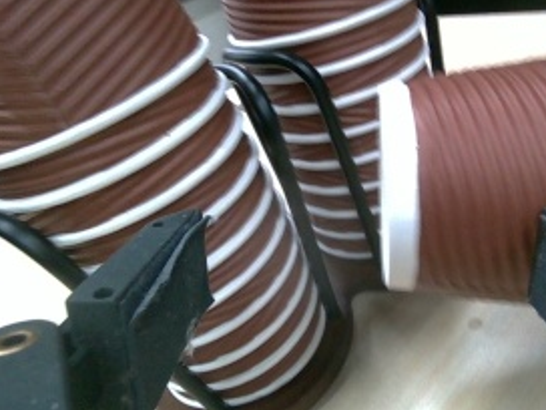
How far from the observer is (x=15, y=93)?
0.11 m

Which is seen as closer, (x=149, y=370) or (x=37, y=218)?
(x=149, y=370)

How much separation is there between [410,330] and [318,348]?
4.4 centimetres

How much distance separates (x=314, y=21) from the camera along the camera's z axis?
16.1 centimetres

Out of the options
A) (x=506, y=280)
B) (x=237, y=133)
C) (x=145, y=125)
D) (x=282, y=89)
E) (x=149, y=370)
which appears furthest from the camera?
(x=282, y=89)

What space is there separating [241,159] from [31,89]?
66 millimetres

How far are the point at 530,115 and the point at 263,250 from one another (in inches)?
4.02

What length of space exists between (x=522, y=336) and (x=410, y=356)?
4.9cm

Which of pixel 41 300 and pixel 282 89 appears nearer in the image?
pixel 282 89

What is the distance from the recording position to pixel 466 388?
0.549 feet

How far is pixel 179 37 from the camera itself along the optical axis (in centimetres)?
13.5

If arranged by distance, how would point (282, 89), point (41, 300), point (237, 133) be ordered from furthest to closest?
1. point (41, 300)
2. point (282, 89)
3. point (237, 133)

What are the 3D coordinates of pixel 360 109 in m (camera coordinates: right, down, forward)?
(0.037, -0.040, 0.178)

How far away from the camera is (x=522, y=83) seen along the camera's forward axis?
0.10m

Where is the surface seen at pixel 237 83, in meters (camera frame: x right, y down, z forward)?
(-0.012, -0.044, 0.160)

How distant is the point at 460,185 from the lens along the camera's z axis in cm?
9.7

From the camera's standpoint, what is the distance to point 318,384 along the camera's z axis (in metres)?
0.19

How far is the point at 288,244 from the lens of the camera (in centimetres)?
17.7

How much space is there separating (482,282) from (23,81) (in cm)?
12.5

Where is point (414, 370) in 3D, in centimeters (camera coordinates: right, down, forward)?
(6.2, 7.2, 18.2)

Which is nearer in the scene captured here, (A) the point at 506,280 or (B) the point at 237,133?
(A) the point at 506,280

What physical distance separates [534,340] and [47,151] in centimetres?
19.0

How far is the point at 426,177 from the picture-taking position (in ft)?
0.32
